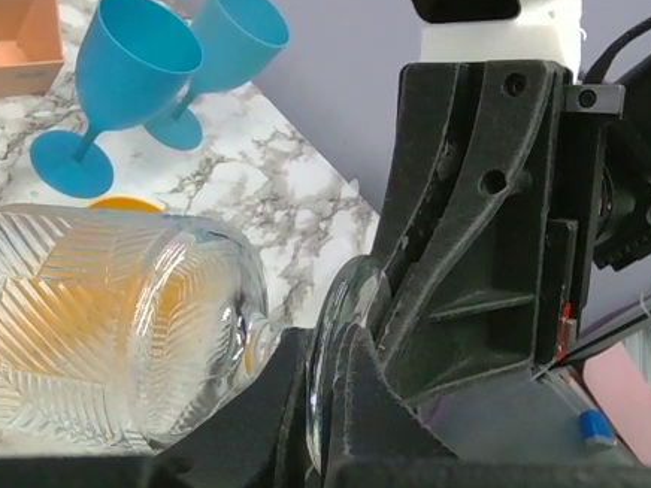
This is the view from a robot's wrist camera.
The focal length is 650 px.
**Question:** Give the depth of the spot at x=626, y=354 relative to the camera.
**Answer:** The spot at x=626, y=354 appears at a camera distance of 1.085 m.

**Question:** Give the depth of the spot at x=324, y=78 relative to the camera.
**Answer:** The spot at x=324, y=78 appears at a camera distance of 0.859 m.

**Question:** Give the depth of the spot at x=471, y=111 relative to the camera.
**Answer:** The spot at x=471, y=111 appears at a camera distance of 0.221 m.

